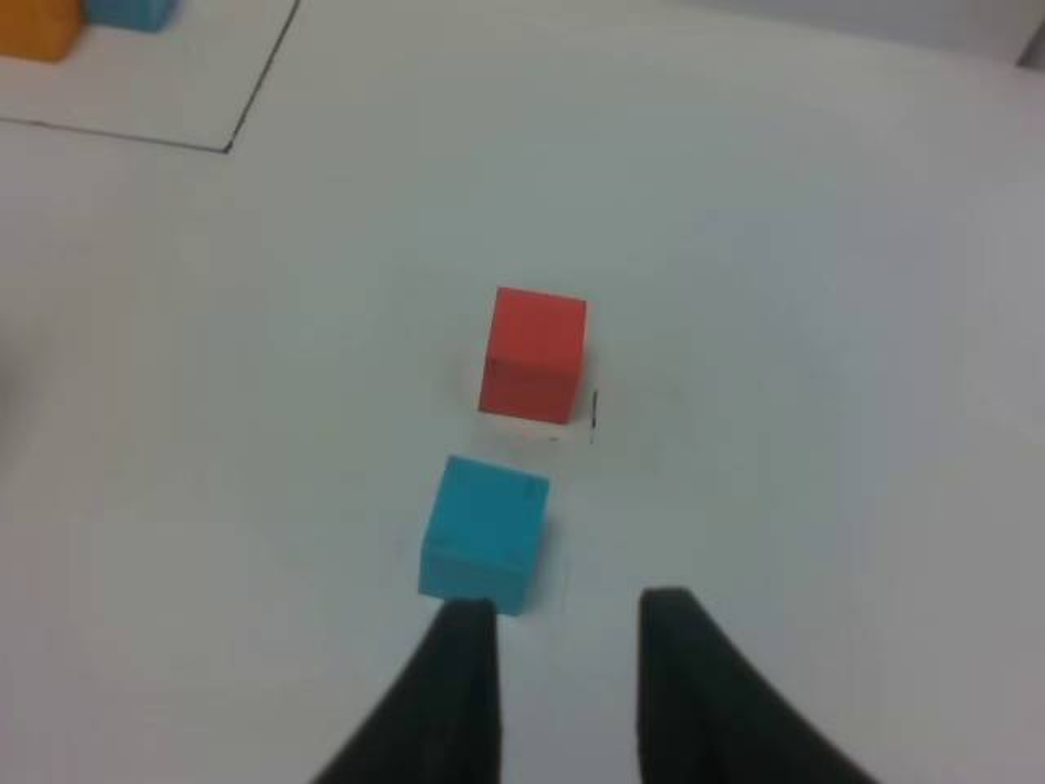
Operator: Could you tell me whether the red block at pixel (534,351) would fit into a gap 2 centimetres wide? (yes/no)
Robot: No.
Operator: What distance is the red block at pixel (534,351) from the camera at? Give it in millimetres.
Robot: 407 millimetres.
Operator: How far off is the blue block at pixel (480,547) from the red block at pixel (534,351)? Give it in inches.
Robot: 3.6 inches.
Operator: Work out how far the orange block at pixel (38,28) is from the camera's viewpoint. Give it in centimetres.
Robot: 52.2 centimetres.
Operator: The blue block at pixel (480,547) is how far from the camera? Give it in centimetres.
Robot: 35.5 centimetres.
